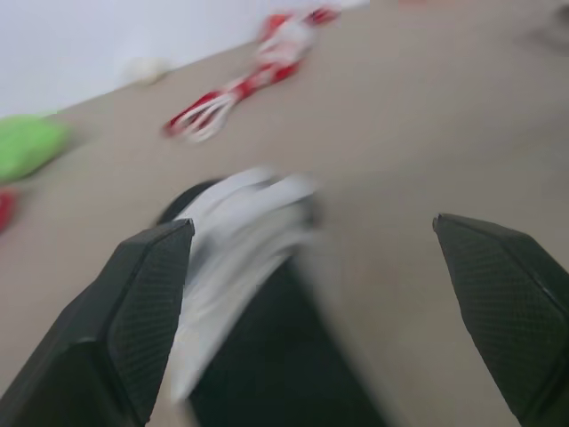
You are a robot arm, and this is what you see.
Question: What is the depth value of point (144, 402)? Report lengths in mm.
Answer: 68 millimeters, roughly.

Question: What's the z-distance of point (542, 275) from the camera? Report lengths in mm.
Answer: Around 64 millimeters.

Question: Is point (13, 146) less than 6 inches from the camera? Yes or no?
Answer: no

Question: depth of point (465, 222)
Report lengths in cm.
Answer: Its depth is about 8.9 centimeters.

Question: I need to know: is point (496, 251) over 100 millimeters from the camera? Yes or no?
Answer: no

